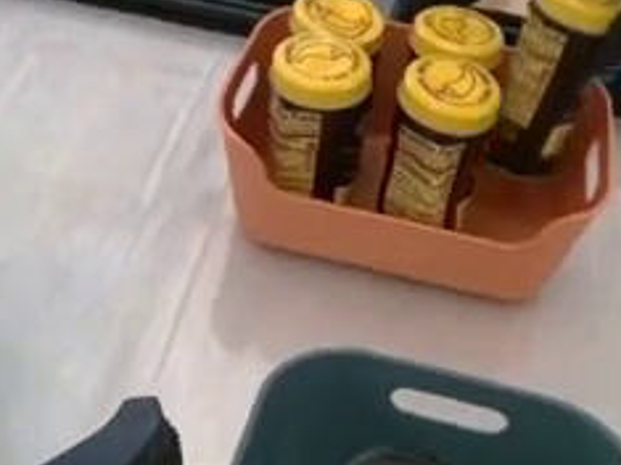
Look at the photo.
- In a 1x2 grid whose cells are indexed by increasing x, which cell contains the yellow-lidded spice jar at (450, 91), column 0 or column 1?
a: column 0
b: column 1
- b
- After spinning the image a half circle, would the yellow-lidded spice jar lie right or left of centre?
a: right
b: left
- b
